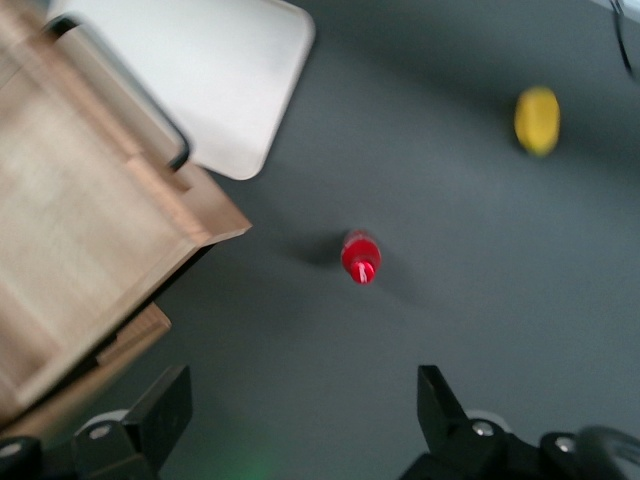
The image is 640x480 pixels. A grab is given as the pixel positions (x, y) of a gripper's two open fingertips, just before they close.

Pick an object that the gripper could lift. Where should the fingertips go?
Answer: [[340, 265], [384, 258]]

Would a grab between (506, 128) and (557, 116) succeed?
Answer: Yes

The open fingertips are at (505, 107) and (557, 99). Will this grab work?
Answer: Yes

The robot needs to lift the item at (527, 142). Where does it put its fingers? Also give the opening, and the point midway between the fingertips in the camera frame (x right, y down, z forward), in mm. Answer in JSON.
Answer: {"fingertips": [[503, 122], [560, 126]], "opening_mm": 84, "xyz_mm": [305, -171, 563]}

